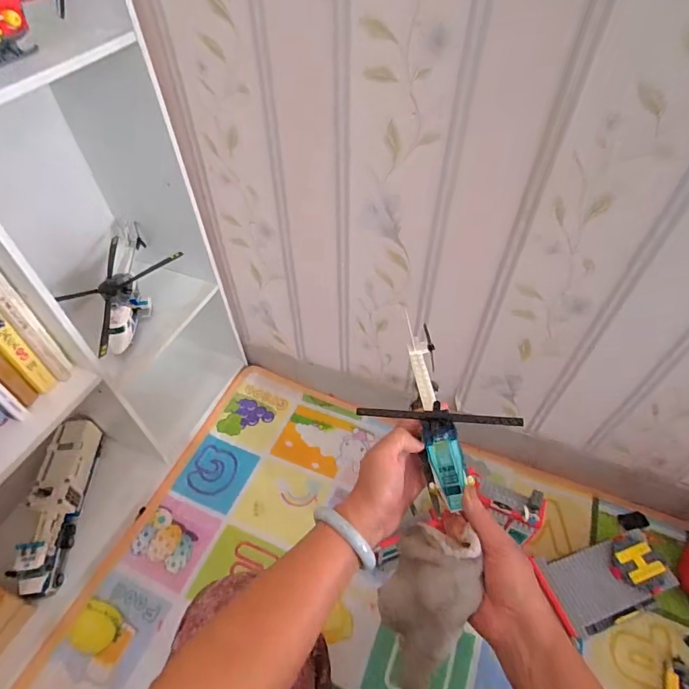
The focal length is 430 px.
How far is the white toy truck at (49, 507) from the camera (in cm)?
84.6
